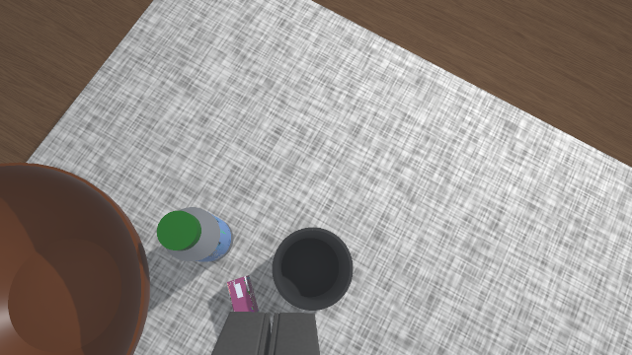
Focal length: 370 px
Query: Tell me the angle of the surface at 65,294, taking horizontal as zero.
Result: 0 degrees
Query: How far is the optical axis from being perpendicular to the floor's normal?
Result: 77 degrees
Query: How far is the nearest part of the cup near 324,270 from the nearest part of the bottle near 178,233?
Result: 5 cm
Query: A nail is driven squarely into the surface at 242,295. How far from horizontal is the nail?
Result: 90 degrees
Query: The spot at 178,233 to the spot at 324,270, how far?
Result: 17 cm
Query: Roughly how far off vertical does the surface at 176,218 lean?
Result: 90 degrees
